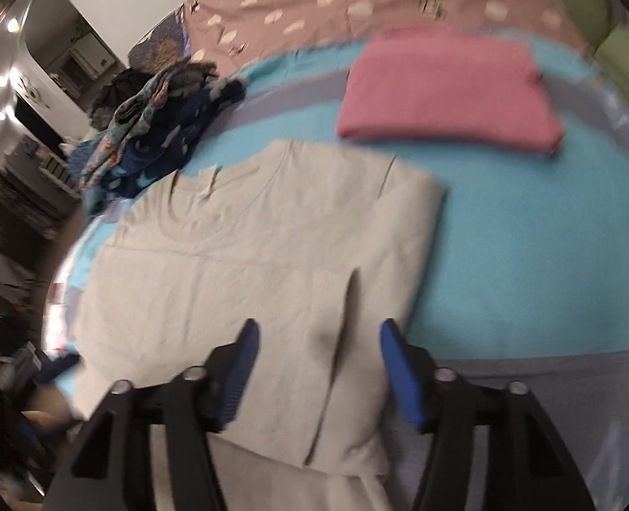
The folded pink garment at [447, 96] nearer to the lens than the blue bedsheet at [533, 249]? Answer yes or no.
no
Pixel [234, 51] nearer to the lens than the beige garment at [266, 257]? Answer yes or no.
no
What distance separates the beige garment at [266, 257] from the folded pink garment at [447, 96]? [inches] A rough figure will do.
Best guess: 8 inches.
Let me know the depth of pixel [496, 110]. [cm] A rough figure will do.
The camera is 15 centimetres from pixel [496, 110].
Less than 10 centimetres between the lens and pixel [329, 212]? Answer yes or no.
no
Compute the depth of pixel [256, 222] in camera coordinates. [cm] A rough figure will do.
It's roughly 21 centimetres from the lens.
